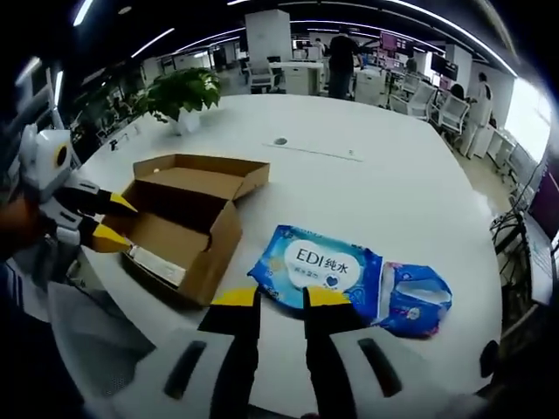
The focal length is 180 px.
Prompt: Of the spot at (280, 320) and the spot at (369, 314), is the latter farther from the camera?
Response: Nope.

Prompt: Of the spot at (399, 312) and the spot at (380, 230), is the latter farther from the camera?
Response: Yep.

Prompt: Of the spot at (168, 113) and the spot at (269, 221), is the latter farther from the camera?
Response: Nope.

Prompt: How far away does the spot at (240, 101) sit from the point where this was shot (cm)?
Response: 91.7 cm.

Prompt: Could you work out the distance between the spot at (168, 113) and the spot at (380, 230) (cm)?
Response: 72.8 cm.

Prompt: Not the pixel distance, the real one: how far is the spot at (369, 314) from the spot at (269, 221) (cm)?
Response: 23.5 cm.

